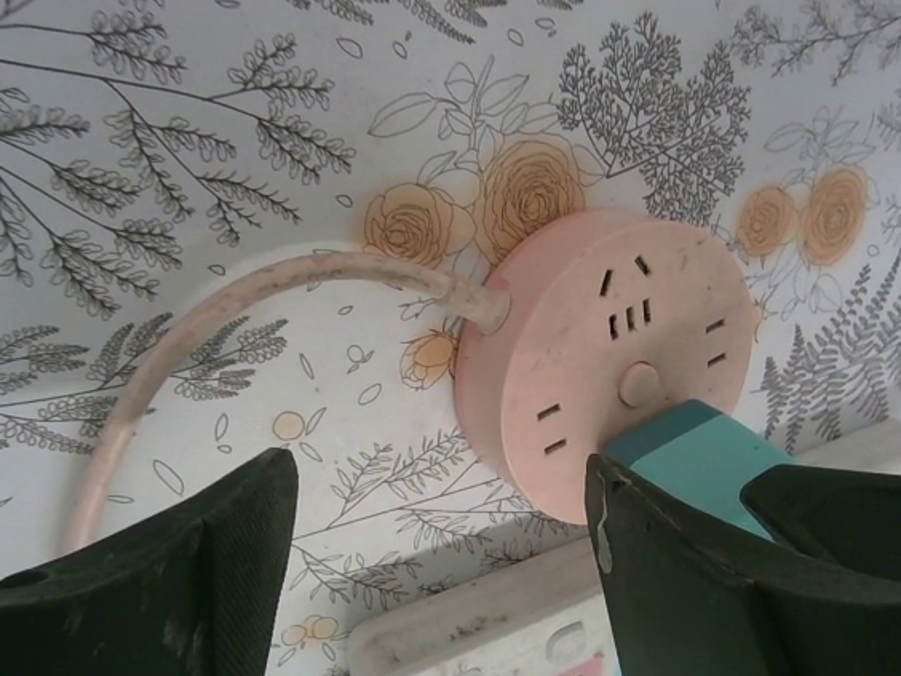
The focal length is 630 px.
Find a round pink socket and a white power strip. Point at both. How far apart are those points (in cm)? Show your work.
Round pink socket: at (628, 323), depth ≈ 18.6 cm
White power strip: at (476, 675), depth ≈ 20.9 cm
Difference across the image ≈ 12.3 cm
Depth difference = 20.9 - 18.6 = 2.3 cm
Straight-line distance = sqrt(difference across the image^2 + depth difference^2) = sqrt(12.3^2 + 2.3^2) = 12.5 cm
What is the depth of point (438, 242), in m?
0.183
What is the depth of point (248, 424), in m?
0.177
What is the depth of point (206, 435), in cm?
17.3
